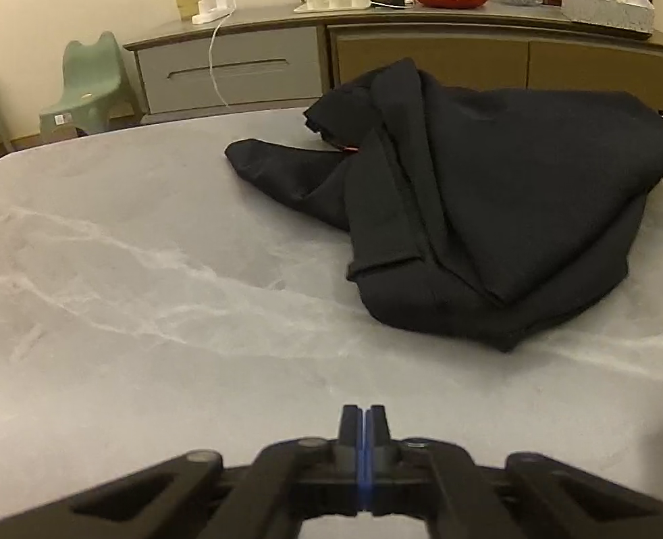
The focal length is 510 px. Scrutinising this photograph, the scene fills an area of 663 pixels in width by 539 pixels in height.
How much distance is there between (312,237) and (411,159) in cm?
9.5

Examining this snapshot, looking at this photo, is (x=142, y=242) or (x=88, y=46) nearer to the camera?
(x=142, y=242)

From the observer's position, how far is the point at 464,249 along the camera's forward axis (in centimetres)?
29.4

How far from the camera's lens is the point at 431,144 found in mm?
353

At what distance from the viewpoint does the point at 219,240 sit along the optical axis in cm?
39.5

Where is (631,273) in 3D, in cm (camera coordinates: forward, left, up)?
(32.3, -21.8, 0.0)

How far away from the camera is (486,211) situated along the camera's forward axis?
304 mm

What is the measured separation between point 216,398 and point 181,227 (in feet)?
0.65

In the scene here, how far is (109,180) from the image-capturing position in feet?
1.75

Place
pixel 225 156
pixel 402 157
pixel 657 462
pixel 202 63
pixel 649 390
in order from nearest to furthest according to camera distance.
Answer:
pixel 657 462
pixel 649 390
pixel 402 157
pixel 225 156
pixel 202 63

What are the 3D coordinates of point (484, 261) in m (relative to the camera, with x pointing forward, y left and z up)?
(0.275, -0.085, 0.005)

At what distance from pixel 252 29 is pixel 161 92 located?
36.6cm

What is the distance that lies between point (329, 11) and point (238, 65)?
314 mm

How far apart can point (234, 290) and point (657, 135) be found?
1.179 feet

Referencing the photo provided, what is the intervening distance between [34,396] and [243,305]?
15.5 centimetres

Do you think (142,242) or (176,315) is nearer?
(176,315)

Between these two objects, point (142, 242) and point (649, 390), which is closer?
point (649, 390)

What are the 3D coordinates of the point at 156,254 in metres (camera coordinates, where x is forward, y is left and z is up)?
(0.391, 0.141, 0.013)

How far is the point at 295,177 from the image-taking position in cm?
40.5

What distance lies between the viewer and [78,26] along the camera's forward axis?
165.3cm

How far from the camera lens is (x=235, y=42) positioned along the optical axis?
138.7 cm

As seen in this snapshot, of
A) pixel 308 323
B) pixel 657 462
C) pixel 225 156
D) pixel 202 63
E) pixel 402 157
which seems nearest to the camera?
pixel 657 462

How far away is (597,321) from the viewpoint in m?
0.29
